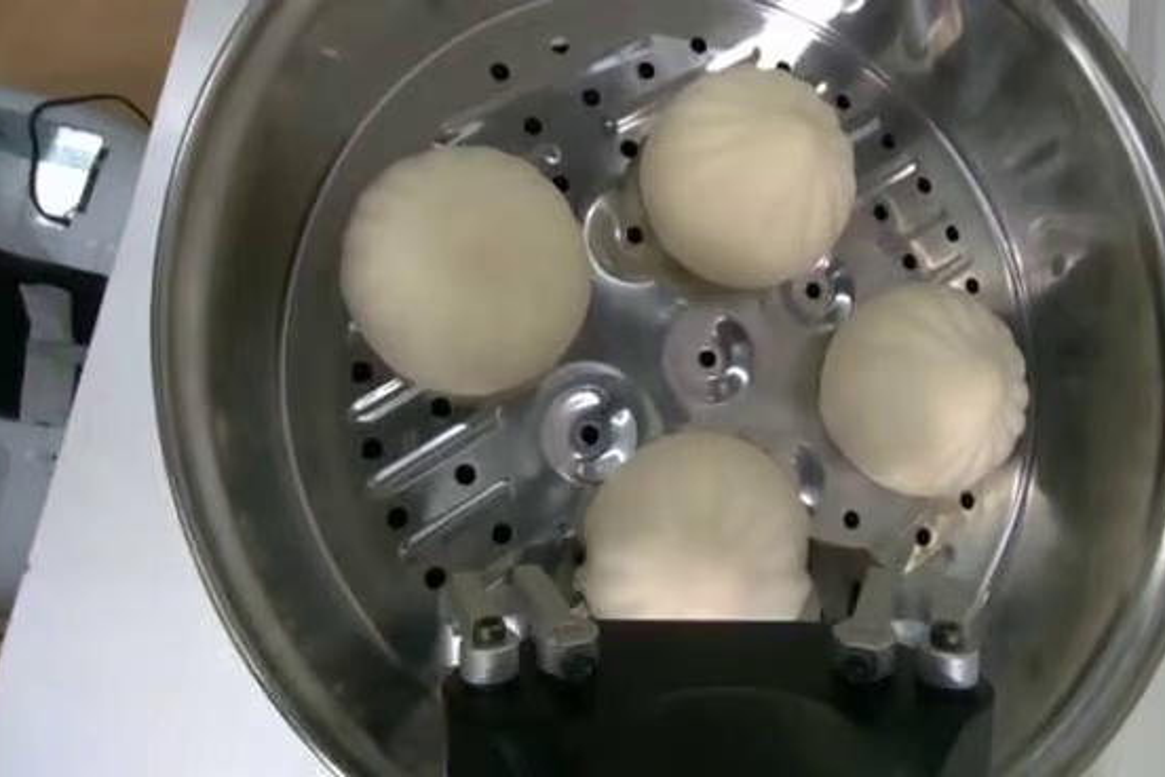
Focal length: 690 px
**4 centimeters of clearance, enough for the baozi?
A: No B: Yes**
A

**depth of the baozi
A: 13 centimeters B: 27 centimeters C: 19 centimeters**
C

